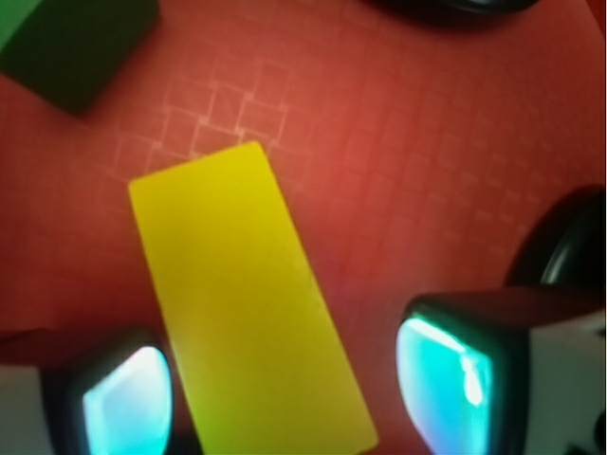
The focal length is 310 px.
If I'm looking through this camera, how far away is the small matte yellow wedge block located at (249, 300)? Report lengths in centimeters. About 5.8cm.
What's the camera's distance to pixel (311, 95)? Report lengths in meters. About 0.073m.
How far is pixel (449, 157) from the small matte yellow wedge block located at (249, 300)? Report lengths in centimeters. About 6.4cm.
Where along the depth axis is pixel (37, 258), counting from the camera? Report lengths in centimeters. About 6.4cm.
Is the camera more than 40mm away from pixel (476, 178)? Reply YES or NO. YES.
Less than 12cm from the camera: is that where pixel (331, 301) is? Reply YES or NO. YES.
